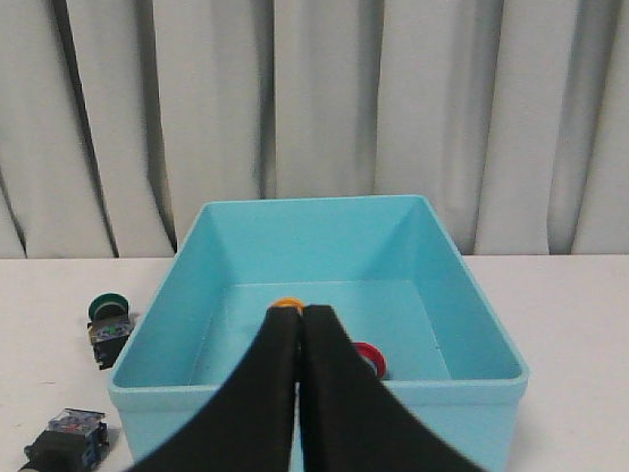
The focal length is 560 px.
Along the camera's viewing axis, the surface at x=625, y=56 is 0.573 m out.
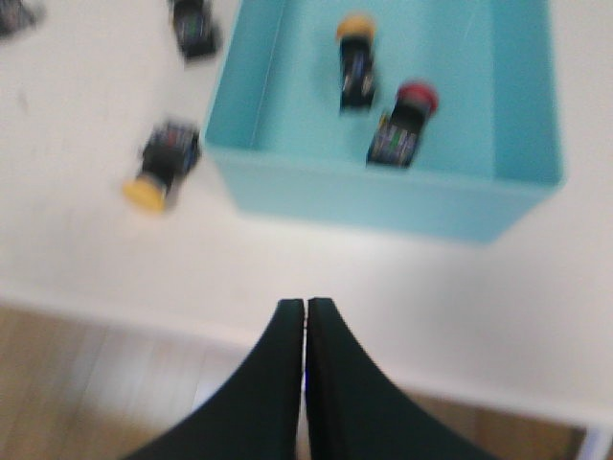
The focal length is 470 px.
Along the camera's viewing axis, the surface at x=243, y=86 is 0.393 m out.
